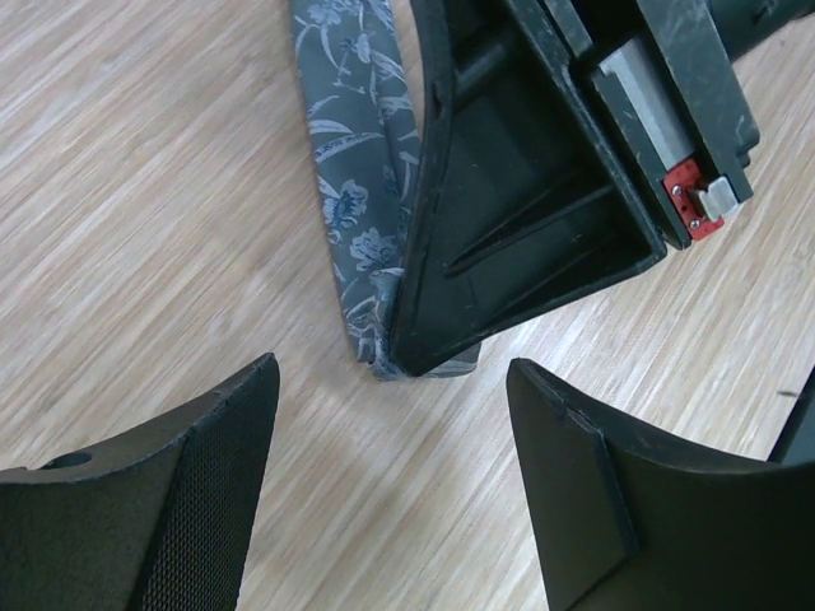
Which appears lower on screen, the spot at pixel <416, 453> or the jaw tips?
the spot at pixel <416, 453>
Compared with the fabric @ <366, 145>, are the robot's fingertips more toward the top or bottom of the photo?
bottom
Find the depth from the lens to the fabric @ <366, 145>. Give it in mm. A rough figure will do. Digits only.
200
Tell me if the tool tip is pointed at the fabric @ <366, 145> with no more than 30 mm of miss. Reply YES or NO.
YES
